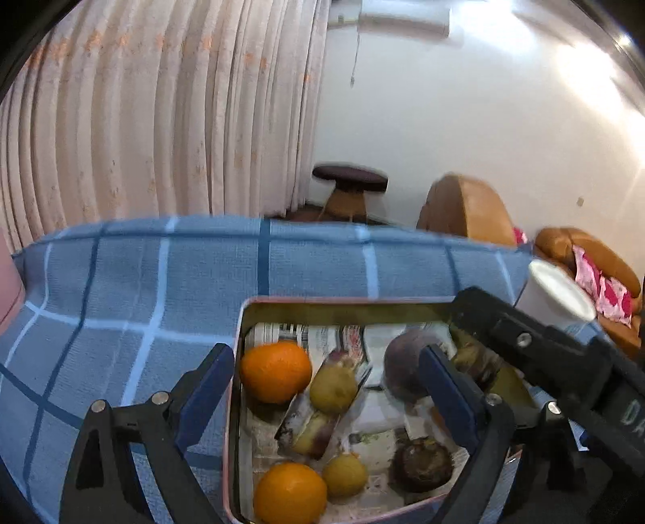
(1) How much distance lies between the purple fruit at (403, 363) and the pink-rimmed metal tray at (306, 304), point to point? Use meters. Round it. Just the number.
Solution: 0.08
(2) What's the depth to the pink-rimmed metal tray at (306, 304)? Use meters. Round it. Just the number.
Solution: 0.19
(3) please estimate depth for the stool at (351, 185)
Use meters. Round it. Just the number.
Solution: 1.82
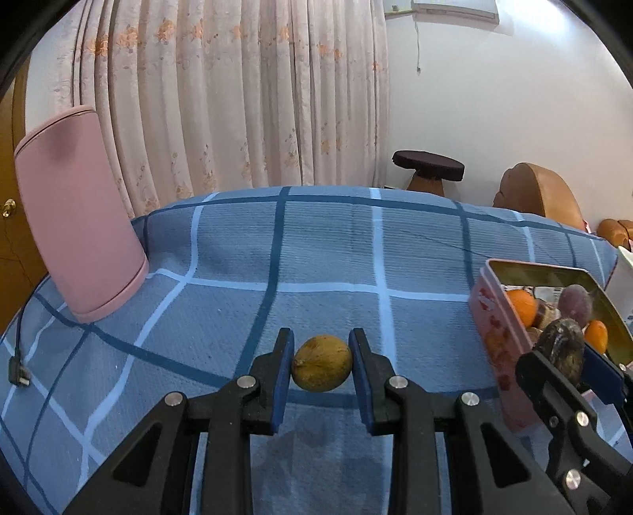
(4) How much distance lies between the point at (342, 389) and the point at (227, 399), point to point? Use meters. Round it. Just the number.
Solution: 0.10
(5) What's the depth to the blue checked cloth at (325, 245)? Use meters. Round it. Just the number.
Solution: 0.25
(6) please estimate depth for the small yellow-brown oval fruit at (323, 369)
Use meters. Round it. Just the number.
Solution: 0.10
